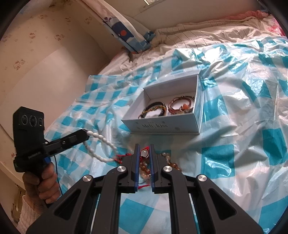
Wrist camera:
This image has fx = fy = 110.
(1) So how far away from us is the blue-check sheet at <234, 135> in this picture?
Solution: I'd say 132mm.
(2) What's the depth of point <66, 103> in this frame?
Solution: About 772mm from the camera.
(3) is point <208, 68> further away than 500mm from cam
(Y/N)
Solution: N
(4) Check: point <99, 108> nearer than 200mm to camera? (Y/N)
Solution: N
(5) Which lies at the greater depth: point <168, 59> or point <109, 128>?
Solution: It's point <168, 59>.
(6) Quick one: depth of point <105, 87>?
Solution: It's 629mm away.
